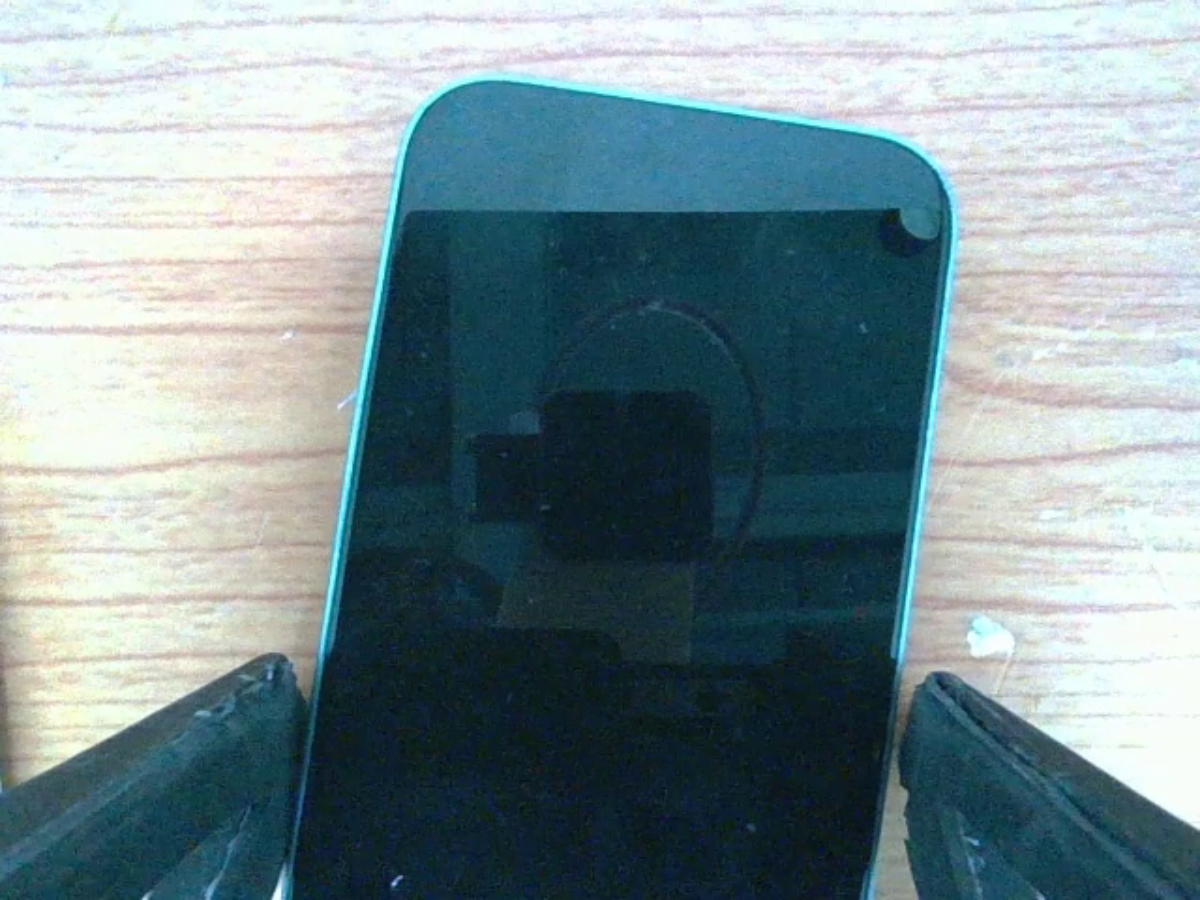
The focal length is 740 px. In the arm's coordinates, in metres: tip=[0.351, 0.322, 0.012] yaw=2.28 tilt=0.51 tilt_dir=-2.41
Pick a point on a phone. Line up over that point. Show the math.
Phone: pixel (627, 548)
Where the gripper would land: (610, 696)
Error right in the image: about 0.002 m
Error up in the image: about 0.019 m
Image right, in the arm's axes = (cos(yaw), sin(yaw)) = (cos(2.28), sin(2.28)) = (-0.651, 0.759)
Image up, in the arm's axes = (-sin(yaw), cos(yaw)) = (-0.759, -0.651)
Move = error right * image right + error up * image up = 0.002 * (-0.651, 0.759) + 0.019 * (-0.759, -0.651) = (-0.016, -0.011) m
New position = tip + move = (0.351, 0.322) + (-0.016, -0.011) = (0.335, 0.311) m
Distance to move = sqrt((-0.016)^2 + (-0.011)^2) = 0.019 m
Already lined up (within 0.02 m)? 0.019 < 0.02, so yes
